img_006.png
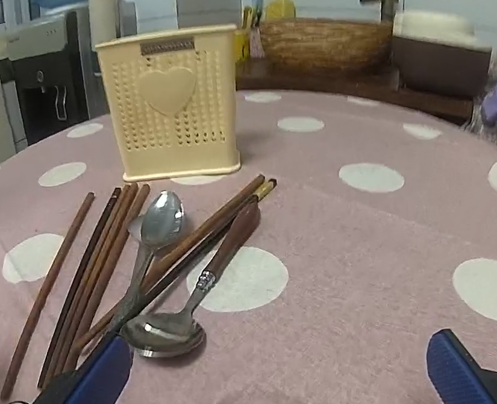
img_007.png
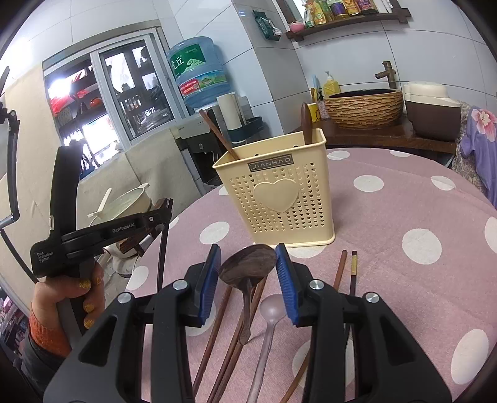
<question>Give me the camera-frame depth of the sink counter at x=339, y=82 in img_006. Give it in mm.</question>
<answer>approximately 809 mm</answer>
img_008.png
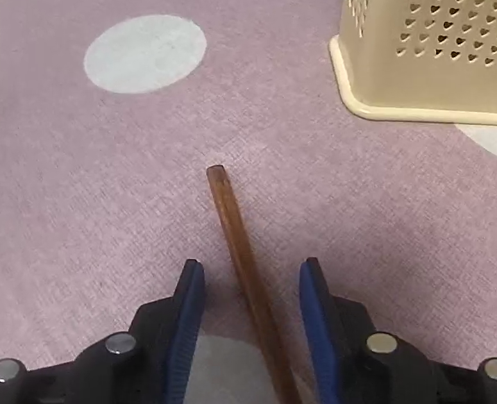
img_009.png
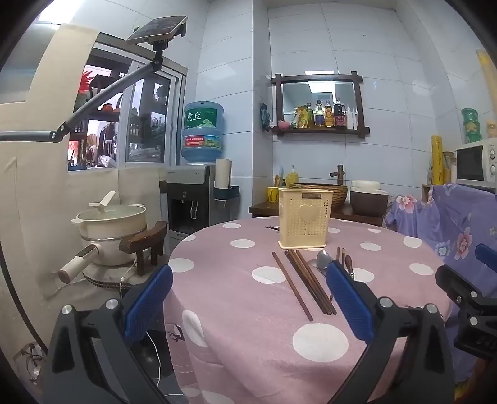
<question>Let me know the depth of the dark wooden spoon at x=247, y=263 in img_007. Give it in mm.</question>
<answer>approximately 112 mm</answer>
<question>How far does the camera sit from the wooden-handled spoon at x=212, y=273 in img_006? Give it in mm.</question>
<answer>approximately 248 mm</answer>
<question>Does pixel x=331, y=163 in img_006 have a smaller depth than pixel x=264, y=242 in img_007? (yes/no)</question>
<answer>no</answer>
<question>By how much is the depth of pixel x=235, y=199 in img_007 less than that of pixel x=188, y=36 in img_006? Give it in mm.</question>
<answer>65 mm</answer>
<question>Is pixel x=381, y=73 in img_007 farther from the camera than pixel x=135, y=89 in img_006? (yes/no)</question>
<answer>yes</answer>
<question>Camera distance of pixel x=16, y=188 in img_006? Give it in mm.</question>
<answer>approximately 422 mm</answer>
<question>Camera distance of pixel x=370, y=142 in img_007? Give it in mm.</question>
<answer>approximately 565 mm</answer>
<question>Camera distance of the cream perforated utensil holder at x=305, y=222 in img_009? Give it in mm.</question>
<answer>approximately 480 mm</answer>
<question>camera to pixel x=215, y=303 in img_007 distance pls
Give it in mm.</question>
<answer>approximately 238 mm</answer>
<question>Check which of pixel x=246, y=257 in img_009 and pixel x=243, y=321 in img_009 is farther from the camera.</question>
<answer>pixel x=246, y=257 in img_009</answer>
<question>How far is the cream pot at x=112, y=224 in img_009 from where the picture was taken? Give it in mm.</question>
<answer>approximately 474 mm</answer>
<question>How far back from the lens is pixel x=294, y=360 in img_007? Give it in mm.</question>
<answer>approximately 138 mm</answer>
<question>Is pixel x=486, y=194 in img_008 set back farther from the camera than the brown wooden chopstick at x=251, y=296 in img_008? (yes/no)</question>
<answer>yes</answer>
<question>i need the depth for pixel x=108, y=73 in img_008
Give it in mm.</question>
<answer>approximately 187 mm</answer>
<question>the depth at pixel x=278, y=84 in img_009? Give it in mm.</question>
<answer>approximately 1353 mm</answer>
